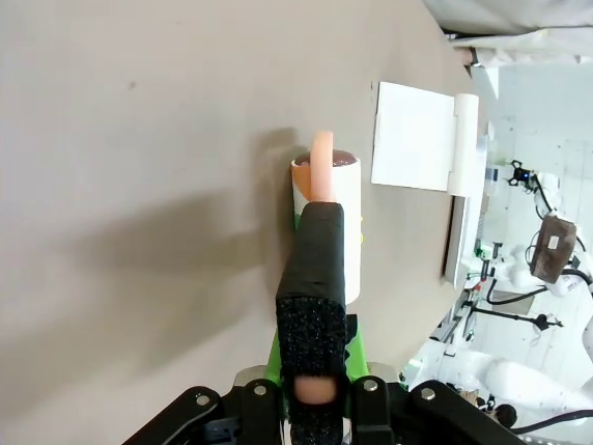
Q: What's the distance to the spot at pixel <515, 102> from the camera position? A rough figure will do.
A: approximately 321 centimeters
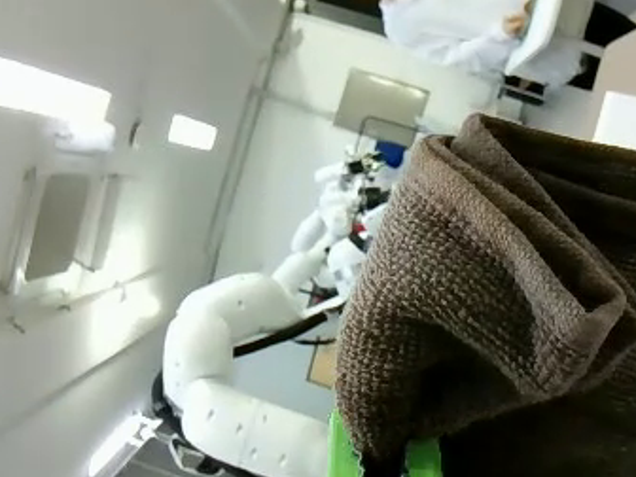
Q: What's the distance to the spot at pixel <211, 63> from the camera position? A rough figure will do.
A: approximately 457 centimeters
